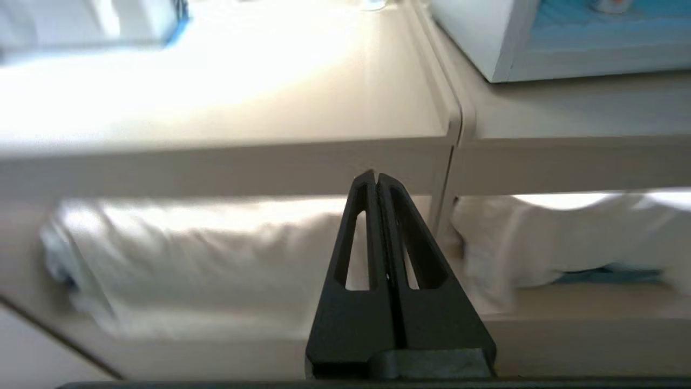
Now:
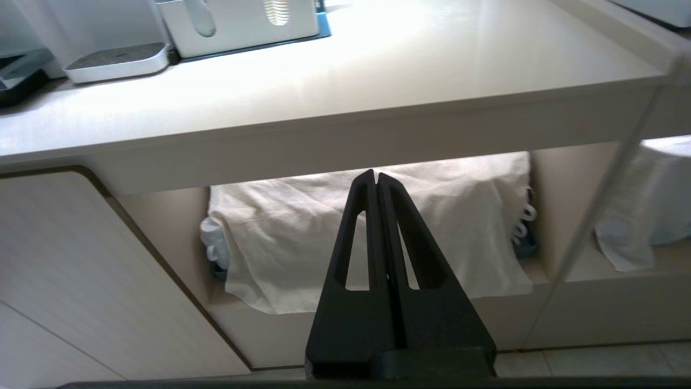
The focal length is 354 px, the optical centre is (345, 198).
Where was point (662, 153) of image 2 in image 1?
[519, 200]
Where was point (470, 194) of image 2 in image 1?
[324, 227]
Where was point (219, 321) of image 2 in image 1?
[72, 339]
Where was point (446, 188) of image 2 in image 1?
[299, 221]
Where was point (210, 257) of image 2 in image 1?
[54, 273]
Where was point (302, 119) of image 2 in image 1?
[60, 153]
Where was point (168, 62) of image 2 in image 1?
out of view
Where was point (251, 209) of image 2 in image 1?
[102, 226]
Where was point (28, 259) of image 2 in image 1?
out of view
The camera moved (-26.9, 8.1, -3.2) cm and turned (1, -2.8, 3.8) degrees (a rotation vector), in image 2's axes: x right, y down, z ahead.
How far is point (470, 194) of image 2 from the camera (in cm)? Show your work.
Match in image 1: (324, 227)
Lens distortion: small
Without the rotation = (324, 227) rotated by (-1, 2.8, -3.8) degrees = (343, 234)
Disparity in x = 343 - 470 = -127 px
Pixels from centre = 343 - 345 = -2 px
Depth = (focal length * move right - pixels from centre * move ahead) / disparity = (354 * (-26.9) - (-2) * (-3.2)) / (-127) = (-9522.6 - 6.4) / (-127) = -9529 / (-127) = 75.0 cm
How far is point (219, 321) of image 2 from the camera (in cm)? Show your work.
Match in image 1: (72, 339)
Lens distortion: small
Without the rotation = (72, 339) rotated by (-1, 2.8, -3.8) degrees = (106, 358)
Disparity in x = 106 - 219 = -113 px
Pixels from centre = 106 - 345 = -239 px
Depth = (focal length * move right - pixels from centre * move ahead) / disparity = (354 * (-26.9) - (-239) * (-3.2)) / (-113) = (-9522.6 - 764.8) / (-113) = -10287.4 / (-113) = 91.0 cm
